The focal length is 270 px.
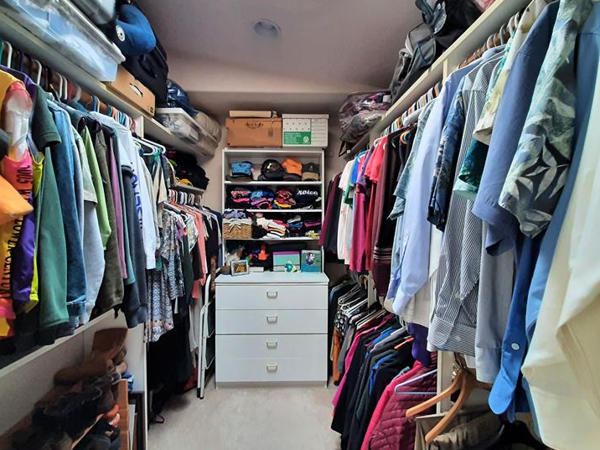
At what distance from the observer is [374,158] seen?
3.70 ft

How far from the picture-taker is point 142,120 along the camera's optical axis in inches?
54.1

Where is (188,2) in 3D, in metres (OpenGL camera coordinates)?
(-0.63, 1.26, -1.51)

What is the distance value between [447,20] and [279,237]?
66.2 inches

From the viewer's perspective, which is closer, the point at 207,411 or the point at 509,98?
the point at 509,98

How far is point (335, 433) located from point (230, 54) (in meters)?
2.52

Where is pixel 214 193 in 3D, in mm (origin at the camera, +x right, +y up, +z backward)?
(-814, 296, -2562)

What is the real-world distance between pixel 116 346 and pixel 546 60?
5.68 feet

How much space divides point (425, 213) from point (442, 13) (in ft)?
2.75

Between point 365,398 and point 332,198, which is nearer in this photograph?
point 365,398

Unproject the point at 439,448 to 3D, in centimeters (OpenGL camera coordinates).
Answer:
(39, -62, -77)

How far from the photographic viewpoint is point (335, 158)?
8.48 feet

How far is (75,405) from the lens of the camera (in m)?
1.05

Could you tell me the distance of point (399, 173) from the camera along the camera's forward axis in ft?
3.23

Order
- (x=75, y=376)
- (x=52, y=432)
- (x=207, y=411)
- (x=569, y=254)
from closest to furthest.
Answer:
(x=569, y=254) < (x=52, y=432) < (x=75, y=376) < (x=207, y=411)

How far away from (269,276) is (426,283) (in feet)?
4.82

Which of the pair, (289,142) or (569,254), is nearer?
(569,254)

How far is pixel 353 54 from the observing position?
178 cm

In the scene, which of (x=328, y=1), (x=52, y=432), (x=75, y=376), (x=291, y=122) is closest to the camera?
(x=52, y=432)

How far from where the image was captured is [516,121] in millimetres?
441

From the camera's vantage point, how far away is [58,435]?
3.20ft

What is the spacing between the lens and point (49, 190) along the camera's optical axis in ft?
2.10

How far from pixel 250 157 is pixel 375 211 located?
5.56 ft
